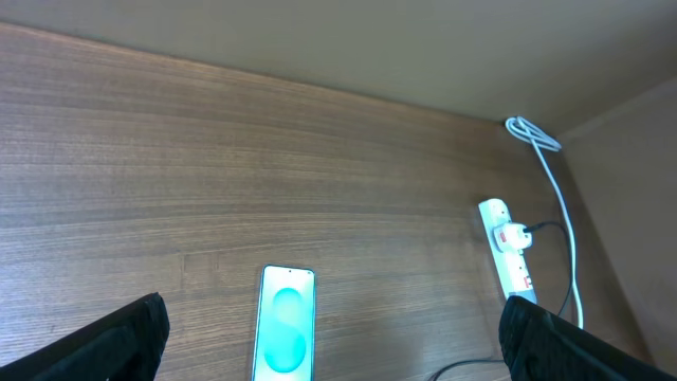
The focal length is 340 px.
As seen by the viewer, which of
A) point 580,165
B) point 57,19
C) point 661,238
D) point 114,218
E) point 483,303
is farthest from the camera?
point 580,165

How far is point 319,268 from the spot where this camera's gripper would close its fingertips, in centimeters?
37.5

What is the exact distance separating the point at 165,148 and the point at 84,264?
158 millimetres

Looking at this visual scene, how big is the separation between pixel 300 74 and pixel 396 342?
1.426ft

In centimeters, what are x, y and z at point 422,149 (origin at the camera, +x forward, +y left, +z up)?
(65.8, -16.0, 7.9)

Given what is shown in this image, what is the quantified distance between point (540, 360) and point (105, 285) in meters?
0.393

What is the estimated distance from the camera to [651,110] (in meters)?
0.776

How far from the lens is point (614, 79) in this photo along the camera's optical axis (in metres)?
0.728

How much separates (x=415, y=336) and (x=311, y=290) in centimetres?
17.5

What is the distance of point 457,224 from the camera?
0.621m

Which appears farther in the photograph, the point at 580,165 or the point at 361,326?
the point at 580,165

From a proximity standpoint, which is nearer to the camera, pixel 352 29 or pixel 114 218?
pixel 114 218

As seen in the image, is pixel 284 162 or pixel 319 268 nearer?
pixel 319 268

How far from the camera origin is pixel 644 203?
0.778 metres

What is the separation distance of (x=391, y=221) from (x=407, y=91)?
265mm

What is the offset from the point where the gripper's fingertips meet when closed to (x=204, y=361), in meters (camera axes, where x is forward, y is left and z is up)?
(0.264, 0.141, -0.146)

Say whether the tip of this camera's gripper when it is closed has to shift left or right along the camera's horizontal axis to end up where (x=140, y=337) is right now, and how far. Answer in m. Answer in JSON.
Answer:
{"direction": "left", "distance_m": 0.046}

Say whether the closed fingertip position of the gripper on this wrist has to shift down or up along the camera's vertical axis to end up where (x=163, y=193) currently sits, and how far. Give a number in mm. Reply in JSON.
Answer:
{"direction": "up", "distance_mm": 31}

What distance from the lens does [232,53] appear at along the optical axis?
497 mm

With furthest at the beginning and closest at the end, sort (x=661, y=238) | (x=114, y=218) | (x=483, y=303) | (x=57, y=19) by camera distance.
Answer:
(x=661, y=238), (x=483, y=303), (x=57, y=19), (x=114, y=218)

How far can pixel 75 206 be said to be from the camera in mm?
359

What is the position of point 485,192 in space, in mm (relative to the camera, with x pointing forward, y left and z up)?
(699, -298, -2)

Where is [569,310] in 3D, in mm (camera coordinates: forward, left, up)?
(677, -460, -238)

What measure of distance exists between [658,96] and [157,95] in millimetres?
1016

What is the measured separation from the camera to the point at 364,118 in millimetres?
616

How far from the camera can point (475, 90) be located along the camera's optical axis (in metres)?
0.691

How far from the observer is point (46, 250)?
1.095 feet
